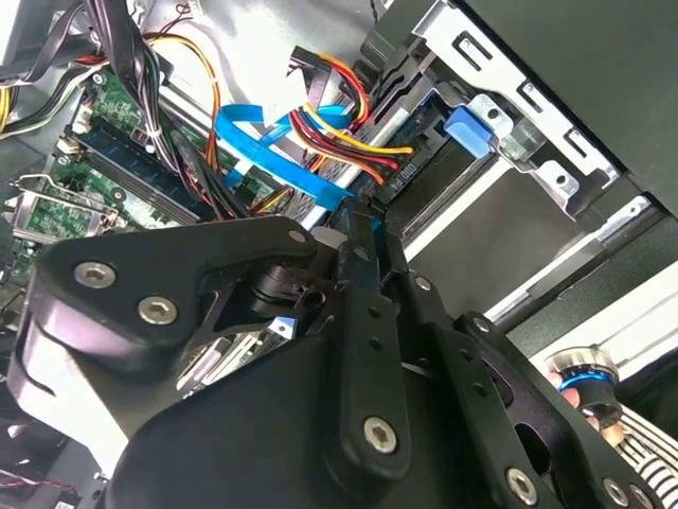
The spot at pixel column 143, row 84 is how far from the camera? Use a full sentence.
The depth at the spot at pixel column 143, row 84 is 21.2 cm.
From the camera's point of view, which is nearer: the spot at pixel column 229, row 73 or the spot at pixel column 455, row 86? Use a full sentence.
Between the spot at pixel column 455, row 86 and the spot at pixel column 229, row 73, the nearer to the camera turns out to be the spot at pixel column 455, row 86.
In this picture, how far from the camera is the spot at pixel column 378, row 99? Use a full sentence.
Looking through the camera, the spot at pixel column 378, row 99 is about 20.5 cm away.
Determine the distance from the spot at pixel column 455, row 86 to the spot at pixel column 586, row 338. Use a full sentence.
From the spot at pixel column 455, row 86 to the spot at pixel column 586, row 338 it is 34.5 cm.
depth from camera for the spot at pixel column 586, row 338
Use a full sentence.
Along the camera's viewing axis, the spot at pixel column 586, row 338 is 39.4 cm out.
Compute the depth of the spot at pixel column 306, row 355 in camera coordinates. Use a full sentence.
In camera coordinates, the spot at pixel column 306, row 355 has a depth of 8.0 cm.
Compute the norm of the vector from the spot at pixel column 229, row 73 to the spot at pixel column 378, row 99. Use a full sentence.
The distance from the spot at pixel column 229, row 73 to the spot at pixel column 378, row 99 is 13.0 cm.
